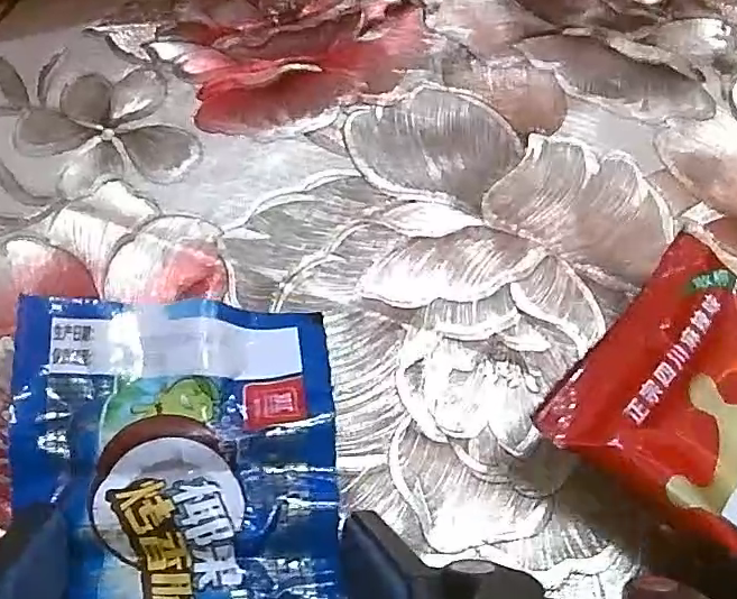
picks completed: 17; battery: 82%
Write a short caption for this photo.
Two shiny packets, one blue and one red, lie on a floral-patterned surface.
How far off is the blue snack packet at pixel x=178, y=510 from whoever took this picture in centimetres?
14.1 centimetres
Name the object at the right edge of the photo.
A red packet
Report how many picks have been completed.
17 picks have been completed.
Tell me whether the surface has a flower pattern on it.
Yes, it does.
